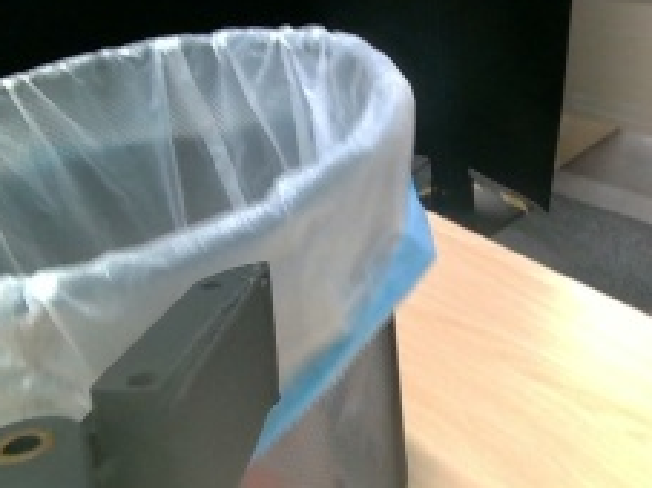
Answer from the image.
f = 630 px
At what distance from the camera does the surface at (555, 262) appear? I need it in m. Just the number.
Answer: 1.625
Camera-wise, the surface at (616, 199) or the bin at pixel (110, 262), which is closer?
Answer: bin at pixel (110, 262)
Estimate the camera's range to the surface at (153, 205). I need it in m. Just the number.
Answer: 0.407
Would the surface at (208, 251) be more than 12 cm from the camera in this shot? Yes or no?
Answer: Yes
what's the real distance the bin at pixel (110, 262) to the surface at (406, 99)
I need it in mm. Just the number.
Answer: 127
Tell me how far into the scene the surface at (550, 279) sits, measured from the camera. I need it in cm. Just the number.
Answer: 55.3
